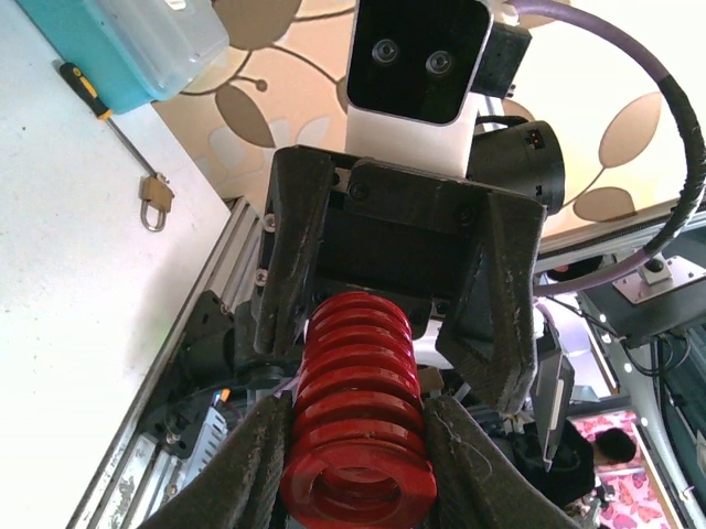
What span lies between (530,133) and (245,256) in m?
0.516

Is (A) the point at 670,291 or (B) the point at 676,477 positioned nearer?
(A) the point at 670,291

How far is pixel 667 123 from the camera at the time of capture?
60.2cm

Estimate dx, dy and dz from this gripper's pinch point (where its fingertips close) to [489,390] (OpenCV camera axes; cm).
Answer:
(3.8, 0.2, 3.2)

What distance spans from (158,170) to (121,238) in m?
0.124

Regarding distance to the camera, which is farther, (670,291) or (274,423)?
(670,291)

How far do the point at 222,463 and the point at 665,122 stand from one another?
743mm

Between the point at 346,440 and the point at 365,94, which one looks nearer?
the point at 346,440

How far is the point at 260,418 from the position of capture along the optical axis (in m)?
0.076

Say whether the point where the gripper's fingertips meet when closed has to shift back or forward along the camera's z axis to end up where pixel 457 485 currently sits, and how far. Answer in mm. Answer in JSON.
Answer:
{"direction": "back", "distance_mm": 29}

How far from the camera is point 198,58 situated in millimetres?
469

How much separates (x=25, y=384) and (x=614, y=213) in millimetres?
795

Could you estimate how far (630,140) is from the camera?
24.43 inches

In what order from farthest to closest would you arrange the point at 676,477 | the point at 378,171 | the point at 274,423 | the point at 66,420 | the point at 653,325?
the point at 676,477, the point at 653,325, the point at 66,420, the point at 378,171, the point at 274,423

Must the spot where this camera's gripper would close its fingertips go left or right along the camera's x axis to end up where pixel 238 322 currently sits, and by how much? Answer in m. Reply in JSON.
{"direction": "left", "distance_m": 0.121}

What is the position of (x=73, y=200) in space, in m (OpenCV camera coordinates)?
(-0.284, -0.069, 0.421)

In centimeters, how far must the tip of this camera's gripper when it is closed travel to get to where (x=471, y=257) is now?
8.1

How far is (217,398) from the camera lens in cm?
52.8

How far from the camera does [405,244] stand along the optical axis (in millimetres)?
164

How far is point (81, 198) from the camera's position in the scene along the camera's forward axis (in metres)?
0.430

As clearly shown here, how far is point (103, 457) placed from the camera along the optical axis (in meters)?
0.371

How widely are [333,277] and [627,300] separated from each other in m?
0.704

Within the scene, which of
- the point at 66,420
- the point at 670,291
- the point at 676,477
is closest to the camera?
the point at 66,420

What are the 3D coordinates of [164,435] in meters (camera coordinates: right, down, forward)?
(-0.194, 0.165, 0.424)

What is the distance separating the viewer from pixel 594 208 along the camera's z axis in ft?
2.284

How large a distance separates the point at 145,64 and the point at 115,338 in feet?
0.947

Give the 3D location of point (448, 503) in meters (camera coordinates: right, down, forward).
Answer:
(0.016, 0.041, 0.075)
